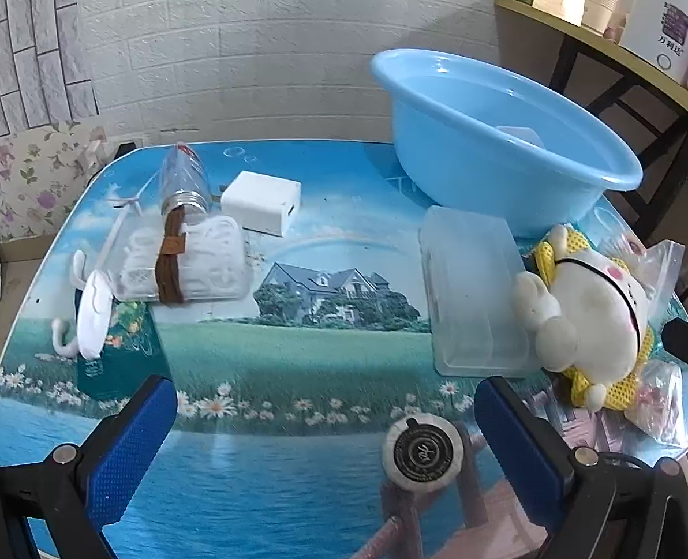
Prompt: distance camera the point at (64, 288)
A: 7.3 inches
B: 2.2 inches
C: 4.9 inches
D: 3.3 inches
Response: A

Prompt: From the camera, how far is the point at (72, 90)?
A: 40.3 inches
B: 77.7 inches
C: 20.9 inches
D: 10.8 inches
Response: C

Prompt: delta depth the point at (529, 398) vs the point at (311, 539)?
A: 2.1 inches
B: 1.0 inches
Response: A

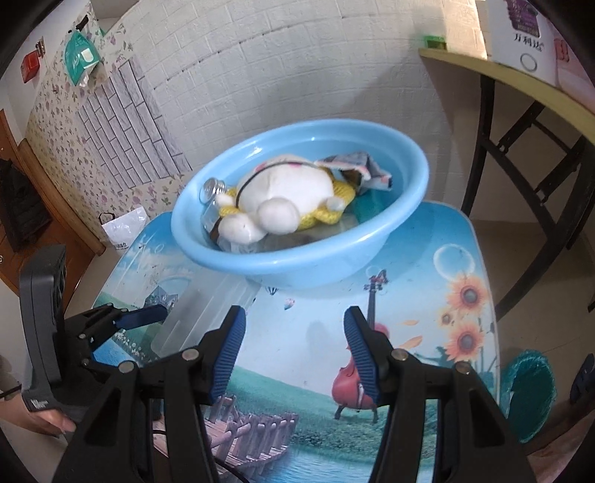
Prompt: distance camera the point at (359, 128)
A: 9.9 inches
B: 4.7 inches
Response: A

Prompt: From the camera, how far is the point at (267, 315)?
A: 16.2 inches
B: 8.4 inches
C: 31.2 inches
D: 60.1 inches
Response: B

Prompt: delta depth the point at (288, 325) vs the point at (302, 224)?
A: 4.1 inches
B: 7.2 inches
C: 2.3 inches
D: 1.3 inches
Response: D

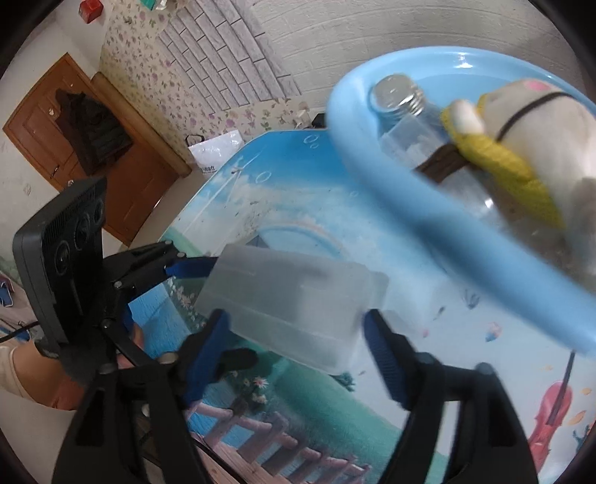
Prompt: distance camera the point at (166, 116)
A: 80.0 inches
B: 49.3 inches
C: 30.4 inches
D: 129.7 inches
Response: B

Prompt: From the camera, how far is the point at (238, 137)?
A: 79.2 inches
B: 12.6 inches
C: 23.3 inches
D: 42.9 inches
Response: D

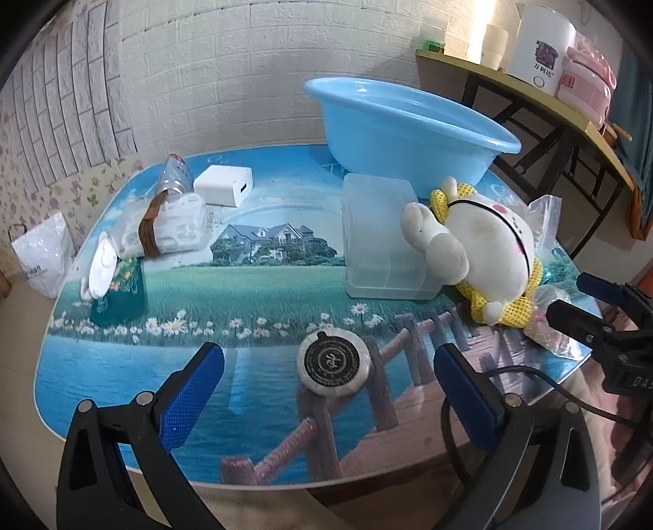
Prompt: distance camera the point at (503, 323)
A: 9.8 inches
B: 5.5 inches
Response: B

Prompt: From the camera, how far is the point at (252, 316)?
A: 5.7 inches
B: 11.9 inches
Response: A

